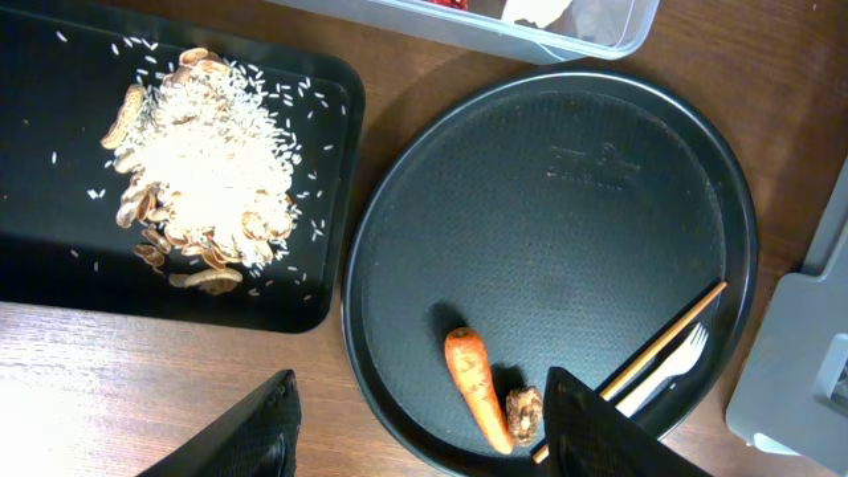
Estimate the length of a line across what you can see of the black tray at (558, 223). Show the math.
Actual size ≈ 35.5 cm
Opposite edges: (346, 339), (750, 202)
Size in the image = √((750 - 346)² + (339 - 202)²) = 427 px
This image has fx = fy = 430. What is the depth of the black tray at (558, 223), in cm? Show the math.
Distance from the camera = focal length × actual size / size in the image = 430 × 35.5 / 427 = 35.7 cm
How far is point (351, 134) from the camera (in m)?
0.301
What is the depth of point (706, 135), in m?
0.342
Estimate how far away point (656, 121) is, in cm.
34.8
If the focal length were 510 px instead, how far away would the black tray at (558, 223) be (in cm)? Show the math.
Distance from the camera = focal length × actual size / size in the image = 510 × 35.5 / 427 = 42.4 cm
